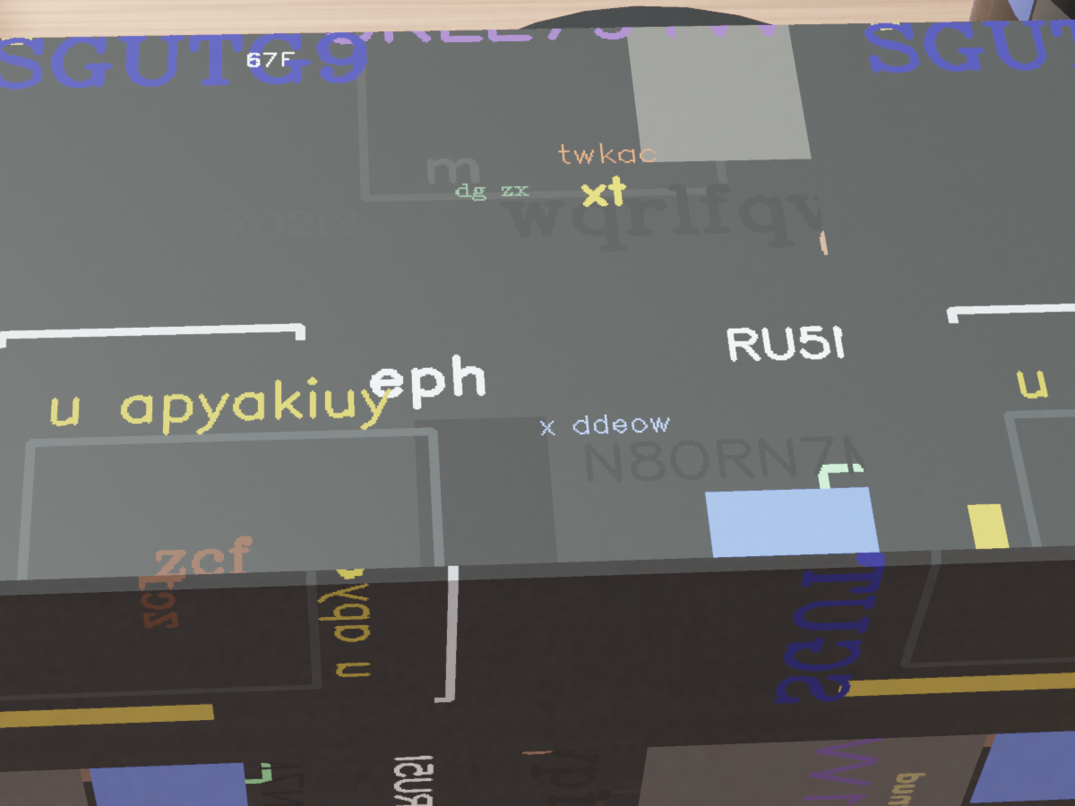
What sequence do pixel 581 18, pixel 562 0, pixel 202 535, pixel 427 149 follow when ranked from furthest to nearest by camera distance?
pixel 562 0 → pixel 581 18 → pixel 427 149 → pixel 202 535

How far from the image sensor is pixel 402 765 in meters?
0.215

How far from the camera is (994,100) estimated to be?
0.223 meters

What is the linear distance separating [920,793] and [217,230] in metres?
0.080

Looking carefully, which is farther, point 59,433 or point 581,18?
point 581,18

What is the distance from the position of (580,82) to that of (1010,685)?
0.210 ft

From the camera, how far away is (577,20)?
0.456 m

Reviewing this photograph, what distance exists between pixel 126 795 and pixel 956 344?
3.16 inches

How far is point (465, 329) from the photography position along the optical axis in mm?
205

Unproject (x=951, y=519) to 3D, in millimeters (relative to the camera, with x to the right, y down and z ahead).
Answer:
(32, 9, 196)

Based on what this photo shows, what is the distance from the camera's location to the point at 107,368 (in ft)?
0.660

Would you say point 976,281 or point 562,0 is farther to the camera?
point 562,0

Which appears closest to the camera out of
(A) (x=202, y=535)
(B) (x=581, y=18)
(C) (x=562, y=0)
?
(A) (x=202, y=535)

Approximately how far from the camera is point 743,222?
0.213m

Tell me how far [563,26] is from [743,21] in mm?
33

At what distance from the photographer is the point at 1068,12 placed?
431 millimetres

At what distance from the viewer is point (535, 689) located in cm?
20.6

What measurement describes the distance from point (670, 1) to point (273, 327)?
336mm

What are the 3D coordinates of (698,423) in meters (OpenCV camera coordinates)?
(0.013, 0.002, 0.200)

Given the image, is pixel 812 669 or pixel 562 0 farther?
pixel 562 0

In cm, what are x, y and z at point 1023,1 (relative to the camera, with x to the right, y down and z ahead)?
(8.5, -7.0, 44.2)

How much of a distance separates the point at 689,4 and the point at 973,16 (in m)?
0.075

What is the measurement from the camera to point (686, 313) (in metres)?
0.207
